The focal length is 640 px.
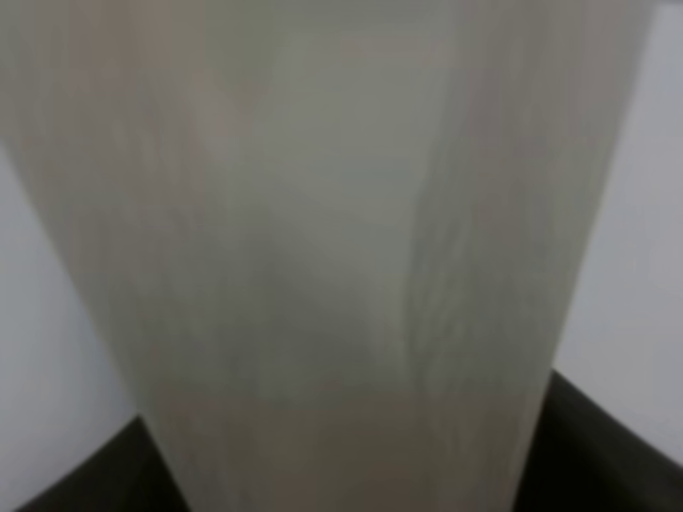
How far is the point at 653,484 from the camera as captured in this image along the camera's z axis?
100mm

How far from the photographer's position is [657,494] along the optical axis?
0.098m
